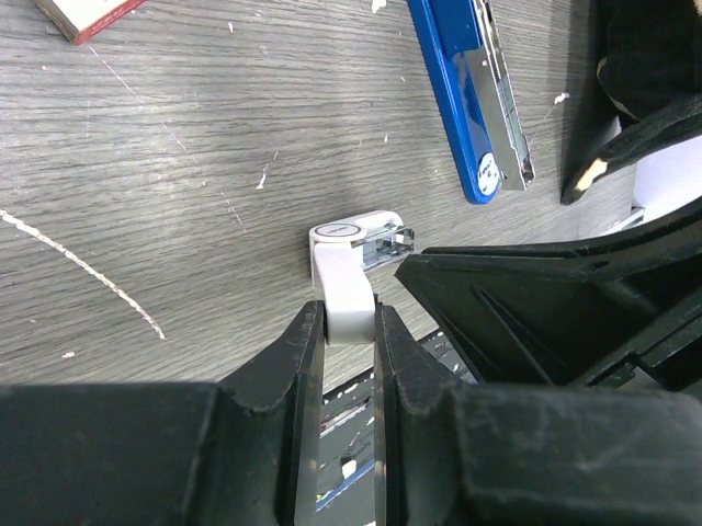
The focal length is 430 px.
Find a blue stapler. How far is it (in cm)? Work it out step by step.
Location: (456, 32)
Edge pixels: (437, 104), (509, 83)
Size in the image = sqrt((509 - 437)^2 + (104 - 83)^2) = 75 px
True size: about 4.0 cm
Depth = focal length * true size / size in the image = 430 * 4.0 / 75 = 22.9 cm
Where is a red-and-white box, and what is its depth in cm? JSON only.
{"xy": [81, 19], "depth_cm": 11.2}
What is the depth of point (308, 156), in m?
0.193
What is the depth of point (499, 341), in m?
0.166
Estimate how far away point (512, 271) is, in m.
0.155
